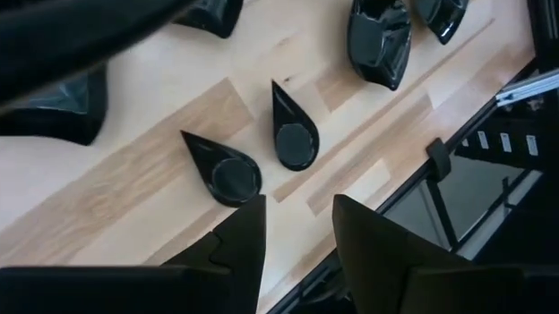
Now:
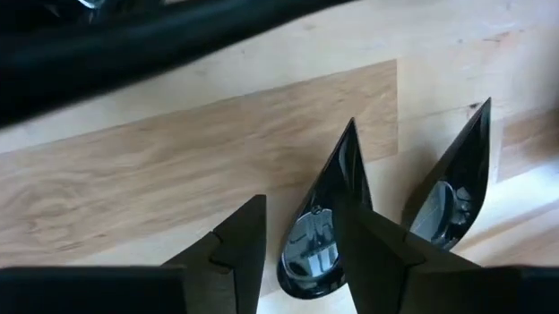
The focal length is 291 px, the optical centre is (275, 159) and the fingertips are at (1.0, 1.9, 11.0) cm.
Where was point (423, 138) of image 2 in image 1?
[265, 105]
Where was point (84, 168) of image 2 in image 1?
[103, 179]
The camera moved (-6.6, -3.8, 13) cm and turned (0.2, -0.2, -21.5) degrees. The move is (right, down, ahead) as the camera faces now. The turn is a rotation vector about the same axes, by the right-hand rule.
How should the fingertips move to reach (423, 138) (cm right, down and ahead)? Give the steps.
Same point in image 1: (265, 105)
Lens distortion: small
Corrected for the turn = (265, 105) rotated by (-0.2, 0.2, 21.5) degrees = (286, 106)
Disparity in x = 286 - 423 = -137 px
Pixels from centre = 286 - 275 = 11 px
Depth = (focal length * move right - pixels from centre * move ahead) / disparity = (291 * (-6.6) - 11 * 13) / (-137) = (-1920.6 - 143) / (-137) = -2063.6 / (-137) = 15.1 cm
Right of the camera = (x - centre x) * depth / focal length = (423 - 275) * 15.1 / 291 = 7.7 cm
Down from the camera = (y - centre y) * depth / focal length = (138 - 159) * 15.1 / 291 = -1.1 cm
From the fingertips = (right, down, depth) - fingertips = (7.7, -1.1, 15.1) - (1.0, 1.9, 11.0) = (6.7, -3.0, 4.1) cm
Would closing now pinch that exact spot? no
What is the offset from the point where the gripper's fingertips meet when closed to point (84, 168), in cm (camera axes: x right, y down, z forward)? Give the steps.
Same point in image 1: (103, 179)
Lens distortion: small
Corrected for the turn = (103, 179) rotated by (-0.2, 0.2, 21.5) degrees = (109, 116)
Disparity in y = 116 - 168 = -52 px
Pixels from centre = 116 - 159 = -43 px
Depth = (focal length * move down - pixels from centre * move ahead) / disparity = (291 * (-3.8) - (-43) * 13) / (-52) = (-1105.8 - (-559)) / (-52) = -546.8 / (-52) = 10.5 cm
Right of the camera = (x - centre x) * depth / focal length = (84 - 275) * 10.5 / 291 = -6.9 cm
Down from the camera = (y - centre y) * depth / focal length = (168 - 159) * 10.5 / 291 = 0.3 cm
From the fingertips = (right, down, depth) - fingertips = (-6.9, 0.3, 10.5) - (1.0, 1.9, 11.0) = (-7.9, -1.6, -0.5) cm
Would closing now pinch that exact spot? no
